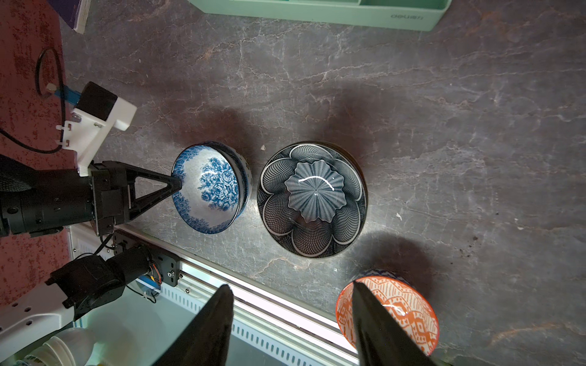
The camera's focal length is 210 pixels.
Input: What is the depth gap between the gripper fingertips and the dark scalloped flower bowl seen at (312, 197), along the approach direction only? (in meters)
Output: 0.155 m
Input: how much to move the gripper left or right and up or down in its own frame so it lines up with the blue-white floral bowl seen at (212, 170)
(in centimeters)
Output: 11.8 cm to the left / 4.0 cm down
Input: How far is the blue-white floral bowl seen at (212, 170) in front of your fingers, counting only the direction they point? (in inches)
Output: 8.6 in
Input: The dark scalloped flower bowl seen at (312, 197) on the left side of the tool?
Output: no
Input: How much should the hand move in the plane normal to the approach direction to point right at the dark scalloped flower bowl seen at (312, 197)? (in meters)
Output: 0.027 m to the right / 0.044 m down
